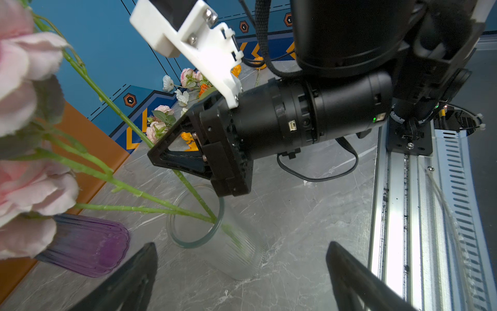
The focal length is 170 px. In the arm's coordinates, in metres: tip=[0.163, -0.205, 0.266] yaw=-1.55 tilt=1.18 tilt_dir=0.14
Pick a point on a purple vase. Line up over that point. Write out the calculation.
Purple vase: pixel (88, 246)
Spot straight below the gripper: (284, 288)
Gap right in the image ≈ -0.368 m
Gap up in the image ≈ 0.069 m
Image right, in the arm's axes = (cos(yaw), sin(yaw)) = (cos(-1.55), sin(-1.55)) = (0.021, -1.000)
Image up, in the arm's axes = (-sin(yaw), cos(yaw)) = (1.000, 0.021)
Move = gap right × image right + gap up × image up = -0.368 × (0.021, -1.000) + 0.069 × (1.000, 0.021) = (0.061, 0.369) m
New position = tip + move = (0.163, -0.205) + (0.061, 0.369) = (0.224, 0.164) m
Distance to move = √(0.061² + 0.369²) = 0.374 m
Lined up before moving (within 0.02 m)? 0.374 ≥ 0.02, so no
